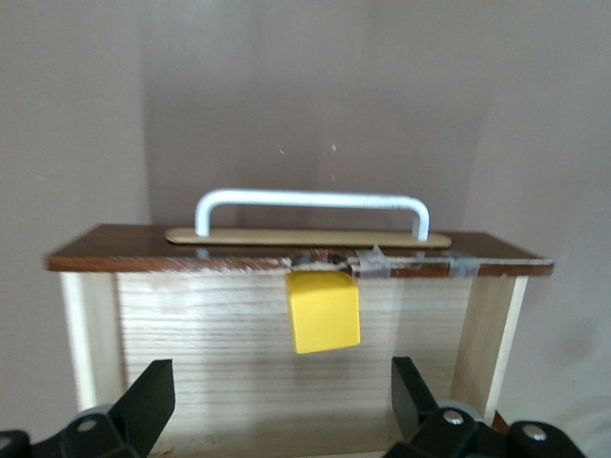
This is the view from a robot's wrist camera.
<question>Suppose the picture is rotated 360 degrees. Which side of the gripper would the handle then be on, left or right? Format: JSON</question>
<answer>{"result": "left"}</answer>
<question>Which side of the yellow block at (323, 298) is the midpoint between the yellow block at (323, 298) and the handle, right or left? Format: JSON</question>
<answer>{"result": "left"}</answer>
